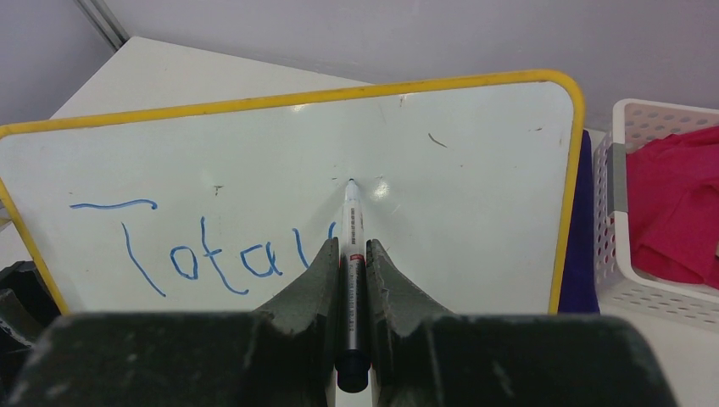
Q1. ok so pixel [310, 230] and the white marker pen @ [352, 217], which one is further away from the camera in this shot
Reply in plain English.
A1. Looking at pixel [310, 230] and the white marker pen @ [352, 217], the one further back is pixel [310, 230].

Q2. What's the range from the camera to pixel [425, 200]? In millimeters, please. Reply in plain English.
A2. From the viewpoint of this photo, pixel [425, 200] is 225 millimeters away.

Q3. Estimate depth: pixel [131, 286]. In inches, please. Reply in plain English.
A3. The estimated depth of pixel [131, 286] from the camera is 10.0 inches.

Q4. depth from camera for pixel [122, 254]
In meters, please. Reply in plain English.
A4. In camera coordinates, pixel [122, 254] has a depth of 0.243 meters.

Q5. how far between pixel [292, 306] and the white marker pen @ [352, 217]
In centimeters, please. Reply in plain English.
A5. Pixel [292, 306] and the white marker pen @ [352, 217] are 8.7 centimeters apart.

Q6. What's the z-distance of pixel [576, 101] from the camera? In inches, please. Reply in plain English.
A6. Looking through the camera, pixel [576, 101] is about 7.6 inches away.

